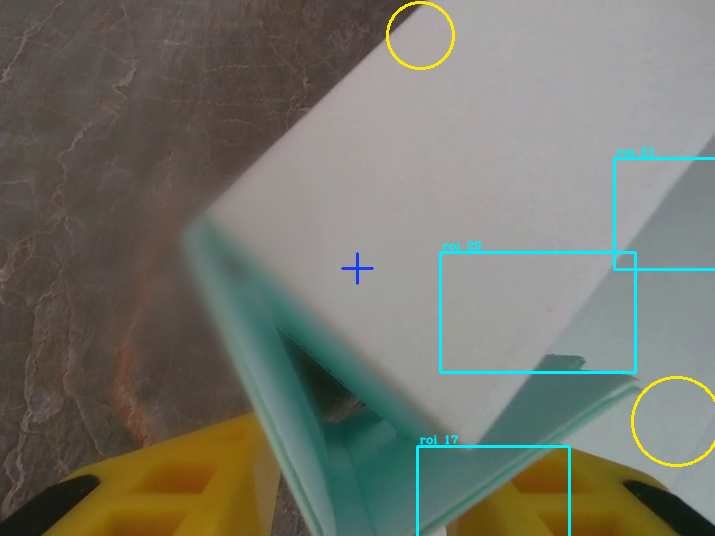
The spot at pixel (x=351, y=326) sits six centimetres from the camera.
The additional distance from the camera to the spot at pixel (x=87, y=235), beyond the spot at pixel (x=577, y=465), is nine centimetres.
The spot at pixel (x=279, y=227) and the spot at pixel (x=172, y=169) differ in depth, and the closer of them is the spot at pixel (x=279, y=227).
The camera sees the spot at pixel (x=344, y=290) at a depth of six centimetres.
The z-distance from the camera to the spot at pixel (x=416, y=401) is six centimetres.
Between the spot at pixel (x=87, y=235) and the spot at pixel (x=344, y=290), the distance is thirteen centimetres.
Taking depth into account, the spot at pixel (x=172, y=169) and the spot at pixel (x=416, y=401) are fourteen centimetres apart.
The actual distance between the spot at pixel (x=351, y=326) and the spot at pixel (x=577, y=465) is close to four centimetres.
